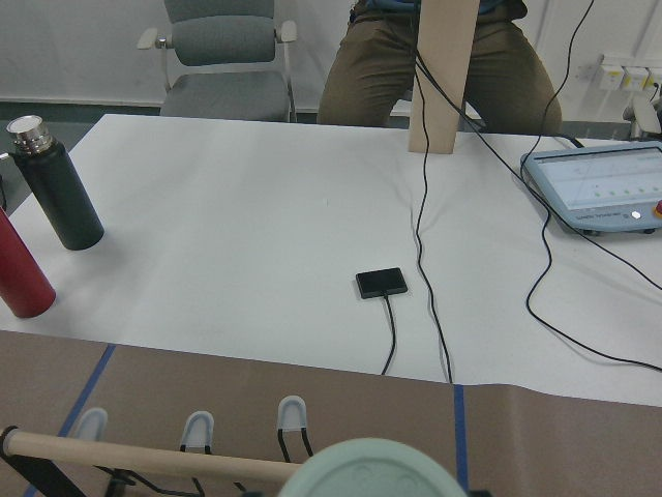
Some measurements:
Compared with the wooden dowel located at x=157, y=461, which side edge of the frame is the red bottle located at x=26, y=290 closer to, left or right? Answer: Left
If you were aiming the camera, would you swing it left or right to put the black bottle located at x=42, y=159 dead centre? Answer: Left
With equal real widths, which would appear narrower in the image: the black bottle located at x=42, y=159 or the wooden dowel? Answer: The black bottle
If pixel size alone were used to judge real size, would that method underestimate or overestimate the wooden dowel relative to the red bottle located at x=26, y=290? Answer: Overestimate
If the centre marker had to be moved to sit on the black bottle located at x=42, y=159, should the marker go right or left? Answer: Left
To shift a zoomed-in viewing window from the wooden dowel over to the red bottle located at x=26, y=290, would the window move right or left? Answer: Left
